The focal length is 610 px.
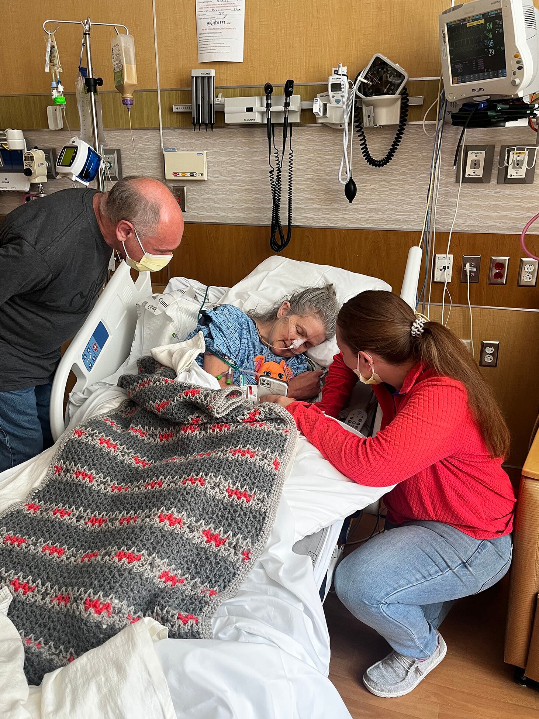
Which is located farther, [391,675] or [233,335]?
[233,335]

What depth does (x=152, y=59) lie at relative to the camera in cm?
297

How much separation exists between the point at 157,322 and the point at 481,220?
1.48 m

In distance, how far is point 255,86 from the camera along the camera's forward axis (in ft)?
9.31

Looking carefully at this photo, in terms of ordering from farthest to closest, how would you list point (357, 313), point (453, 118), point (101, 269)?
point (453, 118) > point (101, 269) > point (357, 313)

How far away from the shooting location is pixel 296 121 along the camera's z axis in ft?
9.17

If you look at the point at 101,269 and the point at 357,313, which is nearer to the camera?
the point at 357,313

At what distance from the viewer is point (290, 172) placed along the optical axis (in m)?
2.90

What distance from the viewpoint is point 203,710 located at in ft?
3.26

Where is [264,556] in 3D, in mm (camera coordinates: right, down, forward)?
(-11, 446, 1369)

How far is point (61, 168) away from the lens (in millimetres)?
2541

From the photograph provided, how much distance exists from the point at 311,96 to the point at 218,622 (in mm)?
2311

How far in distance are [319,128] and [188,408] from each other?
68.4 inches

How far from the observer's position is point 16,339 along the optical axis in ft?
6.64

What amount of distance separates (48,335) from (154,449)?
0.69 metres

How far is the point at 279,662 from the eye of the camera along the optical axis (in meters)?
1.08

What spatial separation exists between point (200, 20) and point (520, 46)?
58.1 inches

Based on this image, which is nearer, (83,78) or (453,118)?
(453,118)

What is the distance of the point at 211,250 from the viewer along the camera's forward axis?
3132 millimetres

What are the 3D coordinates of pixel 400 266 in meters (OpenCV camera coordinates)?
(0.61, -0.43, 2.84)

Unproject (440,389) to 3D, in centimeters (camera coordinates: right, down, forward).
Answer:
(44, 8, 156)

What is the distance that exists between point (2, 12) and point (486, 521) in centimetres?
341

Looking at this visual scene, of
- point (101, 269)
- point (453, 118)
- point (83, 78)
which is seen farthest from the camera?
point (83, 78)
